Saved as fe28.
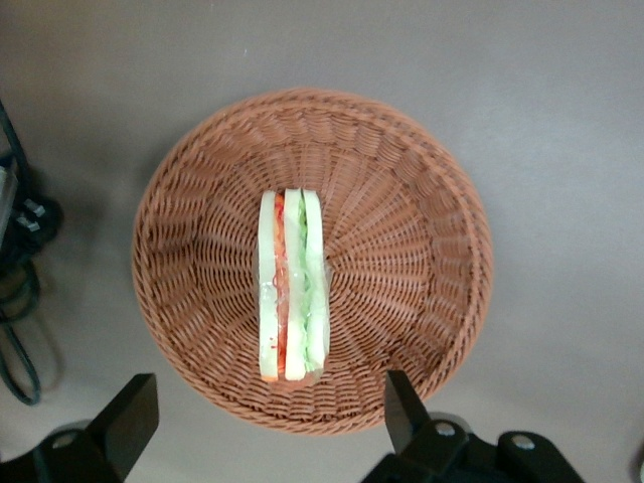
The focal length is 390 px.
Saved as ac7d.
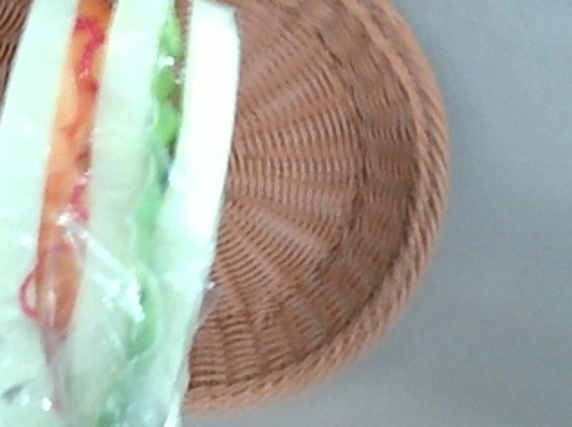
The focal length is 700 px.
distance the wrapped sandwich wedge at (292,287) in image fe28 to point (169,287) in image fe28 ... 13 cm
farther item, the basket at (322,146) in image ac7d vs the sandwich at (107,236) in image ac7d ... the basket
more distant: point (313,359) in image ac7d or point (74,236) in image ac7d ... point (313,359) in image ac7d
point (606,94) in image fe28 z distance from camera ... 32 cm
